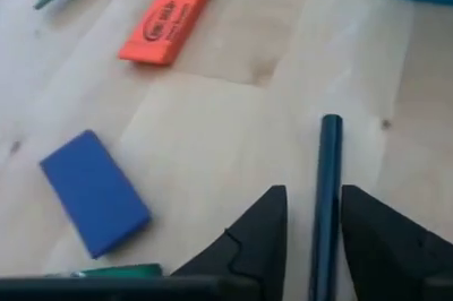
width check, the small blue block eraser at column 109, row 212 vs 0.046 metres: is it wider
no
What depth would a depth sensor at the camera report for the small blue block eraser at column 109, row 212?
Depth: 0.121 metres.
